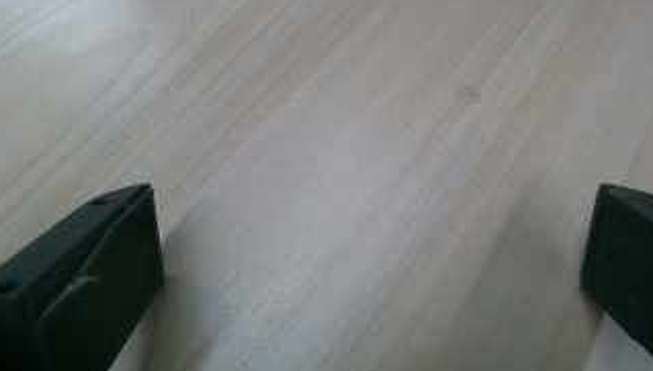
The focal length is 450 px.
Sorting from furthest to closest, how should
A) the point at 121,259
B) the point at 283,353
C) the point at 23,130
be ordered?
the point at 23,130 → the point at 283,353 → the point at 121,259

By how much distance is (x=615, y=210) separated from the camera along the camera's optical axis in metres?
0.079

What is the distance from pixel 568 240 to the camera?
106 millimetres

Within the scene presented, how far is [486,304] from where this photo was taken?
99mm

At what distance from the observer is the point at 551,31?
13.3cm

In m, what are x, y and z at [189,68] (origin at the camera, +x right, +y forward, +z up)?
(-0.039, 0.126, 0.034)

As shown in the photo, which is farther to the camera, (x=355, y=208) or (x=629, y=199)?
(x=355, y=208)

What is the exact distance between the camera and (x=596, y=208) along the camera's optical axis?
3.32 inches

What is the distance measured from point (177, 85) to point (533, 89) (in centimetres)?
10.0

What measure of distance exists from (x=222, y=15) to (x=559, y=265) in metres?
0.116

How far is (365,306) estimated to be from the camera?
9.9 centimetres

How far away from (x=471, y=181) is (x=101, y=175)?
0.307ft

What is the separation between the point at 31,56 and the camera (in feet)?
0.420

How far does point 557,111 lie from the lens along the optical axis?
12.1cm

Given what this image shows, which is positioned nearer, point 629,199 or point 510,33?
point 629,199

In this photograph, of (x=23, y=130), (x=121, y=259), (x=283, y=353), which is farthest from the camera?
(x=23, y=130)

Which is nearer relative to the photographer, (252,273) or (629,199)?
(629,199)

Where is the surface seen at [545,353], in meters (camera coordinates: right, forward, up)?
(0.047, 0.095, -0.036)

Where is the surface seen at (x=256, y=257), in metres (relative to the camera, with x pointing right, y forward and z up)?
(-0.016, 0.104, -0.017)

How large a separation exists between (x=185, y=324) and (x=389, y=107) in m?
0.074

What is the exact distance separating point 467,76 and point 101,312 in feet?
0.351

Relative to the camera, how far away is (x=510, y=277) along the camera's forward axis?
0.102 m
